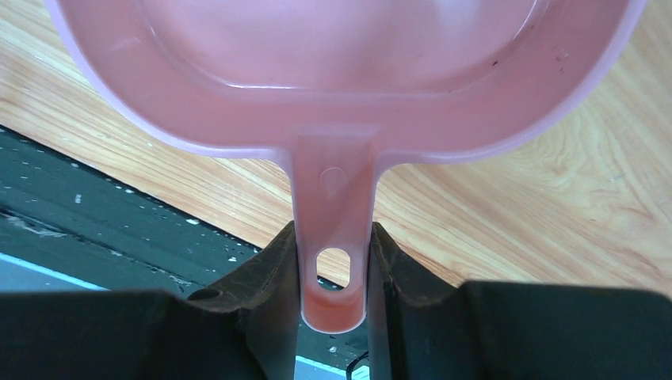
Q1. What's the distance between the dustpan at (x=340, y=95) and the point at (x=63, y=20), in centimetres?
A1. ~7.8 cm.

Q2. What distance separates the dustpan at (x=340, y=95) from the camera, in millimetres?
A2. ~119 mm.

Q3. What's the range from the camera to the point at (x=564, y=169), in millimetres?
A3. ~195 mm.

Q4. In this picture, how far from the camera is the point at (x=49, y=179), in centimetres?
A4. ~20.5 cm.

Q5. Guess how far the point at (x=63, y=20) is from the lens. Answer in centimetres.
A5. ~8.2 cm.

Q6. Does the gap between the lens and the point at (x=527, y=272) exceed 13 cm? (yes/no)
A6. Yes.

